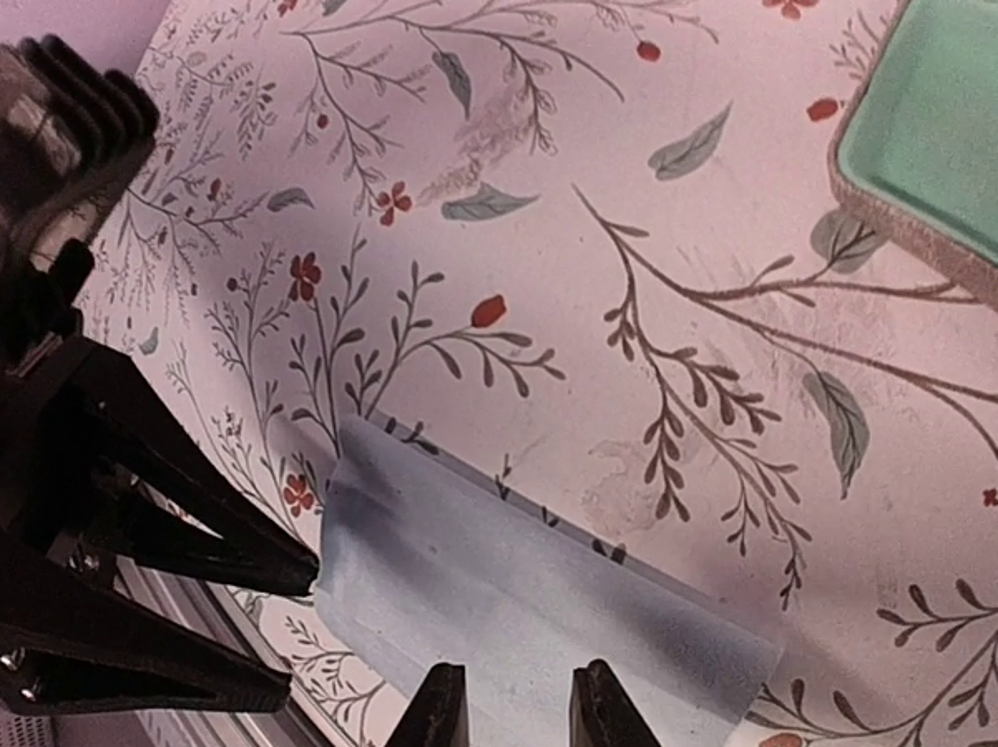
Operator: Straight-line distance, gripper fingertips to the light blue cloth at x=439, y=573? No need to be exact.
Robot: approx. 6 centimeters
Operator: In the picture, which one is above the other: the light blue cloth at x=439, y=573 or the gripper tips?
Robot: the light blue cloth at x=439, y=573
